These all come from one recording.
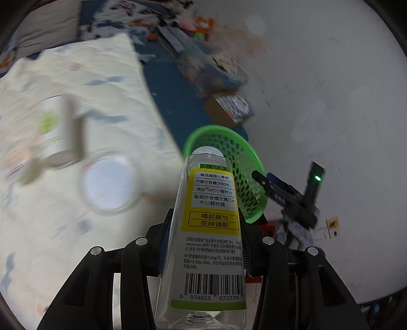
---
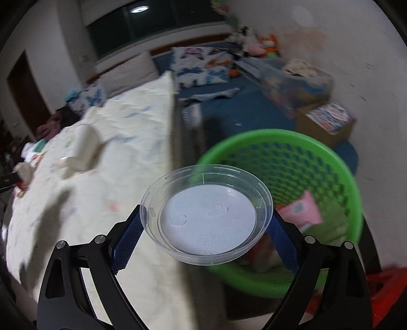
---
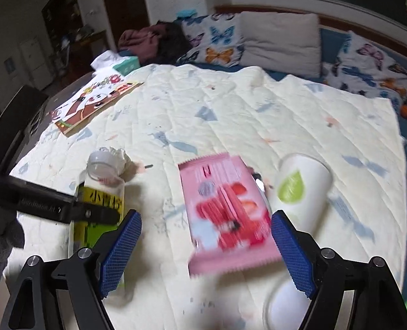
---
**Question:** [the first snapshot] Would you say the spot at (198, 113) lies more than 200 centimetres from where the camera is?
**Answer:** No

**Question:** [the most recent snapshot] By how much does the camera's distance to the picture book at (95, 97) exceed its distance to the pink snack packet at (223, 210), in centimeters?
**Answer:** About 32.4 centimetres.

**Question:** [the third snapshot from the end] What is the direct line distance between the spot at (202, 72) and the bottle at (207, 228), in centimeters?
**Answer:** It's about 92.2 centimetres.

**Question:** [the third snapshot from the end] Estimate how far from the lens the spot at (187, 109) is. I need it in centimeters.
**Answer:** Depth: 78.6 centimetres.

